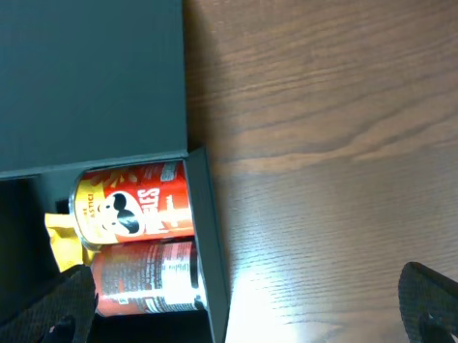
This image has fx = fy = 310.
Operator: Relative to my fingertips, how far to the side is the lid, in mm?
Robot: That's 140 mm to the left.
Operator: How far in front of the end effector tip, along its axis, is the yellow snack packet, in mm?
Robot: About 169 mm along the axis.
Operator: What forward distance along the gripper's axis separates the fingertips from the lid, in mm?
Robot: 180 mm in the pointing direction.
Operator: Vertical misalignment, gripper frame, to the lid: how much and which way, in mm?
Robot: 22 mm up.
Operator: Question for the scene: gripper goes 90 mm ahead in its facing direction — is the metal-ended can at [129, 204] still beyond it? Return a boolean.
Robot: True
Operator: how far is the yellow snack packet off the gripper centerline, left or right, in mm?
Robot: 166 mm to the left or so.
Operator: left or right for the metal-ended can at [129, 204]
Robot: Left, that's it.
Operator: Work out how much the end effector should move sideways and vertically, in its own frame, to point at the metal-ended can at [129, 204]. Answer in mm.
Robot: It's 90 mm to the left and 56 mm down.
